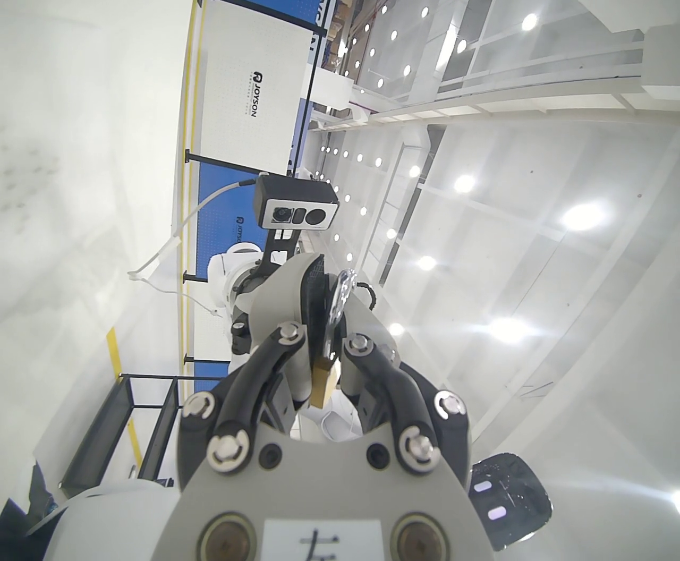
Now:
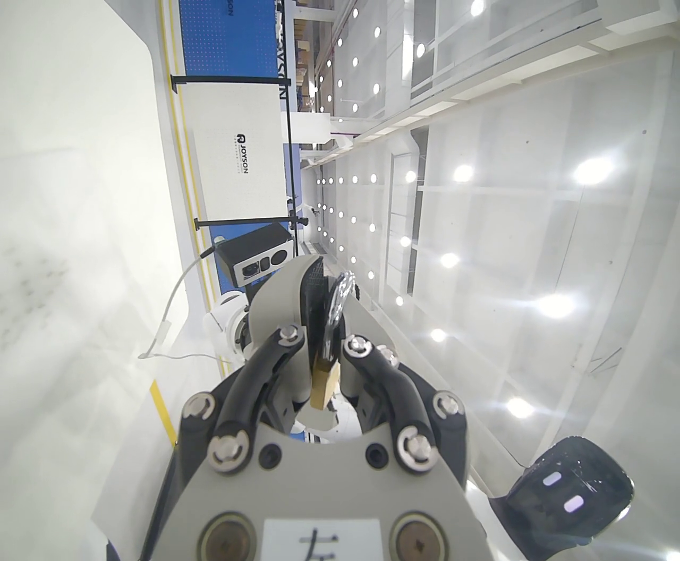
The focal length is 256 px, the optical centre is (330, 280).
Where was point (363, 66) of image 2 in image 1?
[400, 42]
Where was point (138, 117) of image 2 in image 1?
[170, 15]
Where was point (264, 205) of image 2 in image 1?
[263, 156]
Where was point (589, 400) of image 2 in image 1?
[511, 419]
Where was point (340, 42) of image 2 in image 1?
[385, 9]
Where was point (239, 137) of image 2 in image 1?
[256, 75]
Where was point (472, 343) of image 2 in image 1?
[424, 344]
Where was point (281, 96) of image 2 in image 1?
[311, 46]
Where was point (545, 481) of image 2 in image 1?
[476, 487]
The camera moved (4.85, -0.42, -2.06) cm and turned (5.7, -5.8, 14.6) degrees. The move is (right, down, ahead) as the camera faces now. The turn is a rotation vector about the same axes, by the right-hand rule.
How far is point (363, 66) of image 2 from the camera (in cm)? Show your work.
Same point in image 1: (400, 42)
Lens distortion: too large to triangulate
Depth ≈ 979.2 cm
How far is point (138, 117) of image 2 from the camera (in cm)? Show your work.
Same point in image 1: (170, 15)
Lens distortion: too large to triangulate
Depth ≈ 42.1 cm
